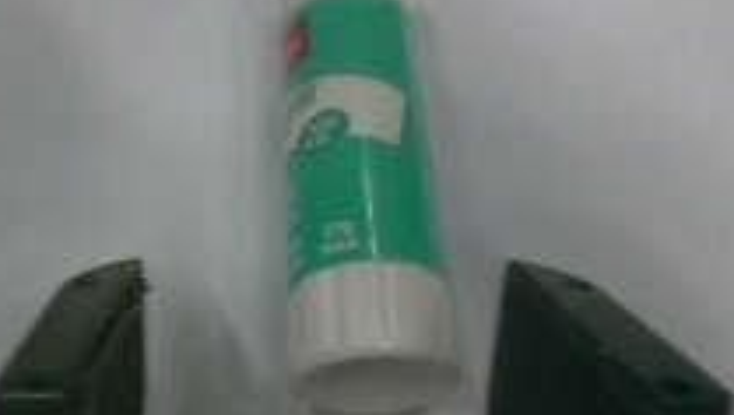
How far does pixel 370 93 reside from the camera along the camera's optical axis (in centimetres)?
12.7

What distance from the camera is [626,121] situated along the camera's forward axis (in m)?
0.163

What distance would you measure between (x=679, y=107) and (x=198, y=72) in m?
0.098

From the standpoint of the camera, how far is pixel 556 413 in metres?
0.084

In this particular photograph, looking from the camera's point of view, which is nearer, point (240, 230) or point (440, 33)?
point (240, 230)

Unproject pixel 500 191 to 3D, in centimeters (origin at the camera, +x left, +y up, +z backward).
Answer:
(-2.4, 0.3, -15.1)

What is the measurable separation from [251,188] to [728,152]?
92mm

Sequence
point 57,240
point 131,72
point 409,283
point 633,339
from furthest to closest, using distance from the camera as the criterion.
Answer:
point 131,72 → point 57,240 → point 409,283 → point 633,339

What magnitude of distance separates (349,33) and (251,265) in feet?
0.144

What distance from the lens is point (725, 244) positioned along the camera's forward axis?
0.484 feet

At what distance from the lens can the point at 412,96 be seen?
133 millimetres

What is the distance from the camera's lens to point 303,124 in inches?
5.00

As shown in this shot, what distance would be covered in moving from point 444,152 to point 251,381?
0.060 m

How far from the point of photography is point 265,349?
0.128 meters

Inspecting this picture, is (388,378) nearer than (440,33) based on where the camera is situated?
Yes

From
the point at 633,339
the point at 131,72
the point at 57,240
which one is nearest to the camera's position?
the point at 633,339

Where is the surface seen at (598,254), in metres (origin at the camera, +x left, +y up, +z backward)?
(-0.041, -0.009, -0.144)

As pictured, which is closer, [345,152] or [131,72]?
[345,152]

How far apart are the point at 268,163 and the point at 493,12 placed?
0.064 m

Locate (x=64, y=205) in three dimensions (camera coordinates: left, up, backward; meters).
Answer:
(0.058, 0.001, -0.142)

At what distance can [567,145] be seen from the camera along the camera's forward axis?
0.520ft

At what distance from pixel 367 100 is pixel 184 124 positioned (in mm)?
47

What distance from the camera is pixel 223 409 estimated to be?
0.121m
